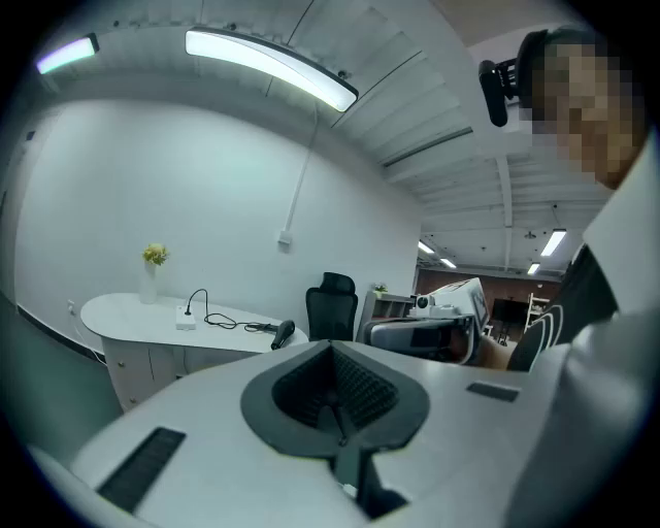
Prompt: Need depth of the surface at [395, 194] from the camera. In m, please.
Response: Approximately 1.97 m

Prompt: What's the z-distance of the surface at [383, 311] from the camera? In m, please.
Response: Approximately 1.75 m

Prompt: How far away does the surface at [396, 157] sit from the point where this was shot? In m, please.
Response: Approximately 1.60 m

